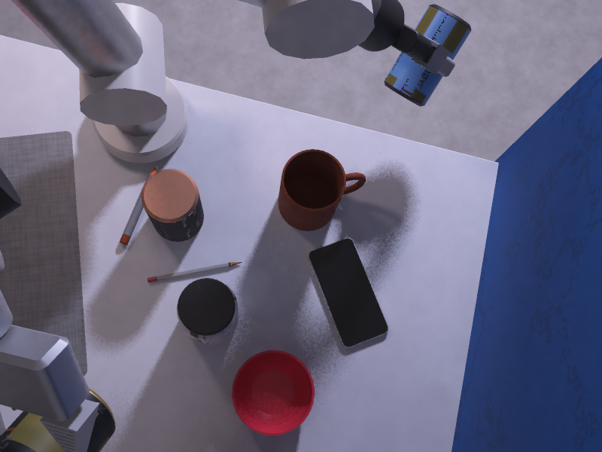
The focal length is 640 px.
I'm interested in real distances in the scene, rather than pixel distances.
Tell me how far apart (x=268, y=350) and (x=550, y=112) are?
484 mm

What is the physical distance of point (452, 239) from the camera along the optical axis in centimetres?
96.0

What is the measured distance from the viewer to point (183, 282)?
911 mm

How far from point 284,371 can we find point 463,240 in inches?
13.07

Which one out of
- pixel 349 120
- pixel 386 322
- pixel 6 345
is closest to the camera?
pixel 6 345

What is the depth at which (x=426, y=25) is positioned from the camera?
0.839 meters

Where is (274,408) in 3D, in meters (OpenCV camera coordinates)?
(-0.036, 0.249, 0.872)

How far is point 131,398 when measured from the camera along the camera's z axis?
34.06 inches

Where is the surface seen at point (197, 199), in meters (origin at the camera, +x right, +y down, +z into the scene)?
(-0.135, -0.035, 0.835)

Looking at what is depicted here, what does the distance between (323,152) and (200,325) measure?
28.1cm

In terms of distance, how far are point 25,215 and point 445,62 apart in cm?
62.1

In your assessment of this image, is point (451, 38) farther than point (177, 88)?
No

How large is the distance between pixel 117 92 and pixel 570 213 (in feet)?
1.751

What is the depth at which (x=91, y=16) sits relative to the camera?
659 mm

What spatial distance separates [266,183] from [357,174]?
152 millimetres

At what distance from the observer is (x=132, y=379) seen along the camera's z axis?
2.859 feet

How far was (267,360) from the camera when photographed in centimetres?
87.6

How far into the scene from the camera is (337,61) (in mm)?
2026

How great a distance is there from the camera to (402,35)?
0.734 m

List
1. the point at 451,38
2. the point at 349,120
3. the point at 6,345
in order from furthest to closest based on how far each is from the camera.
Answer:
the point at 349,120, the point at 451,38, the point at 6,345

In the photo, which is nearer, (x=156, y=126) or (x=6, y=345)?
(x=6, y=345)

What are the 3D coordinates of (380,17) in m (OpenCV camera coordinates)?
(0.085, -0.223, 0.686)
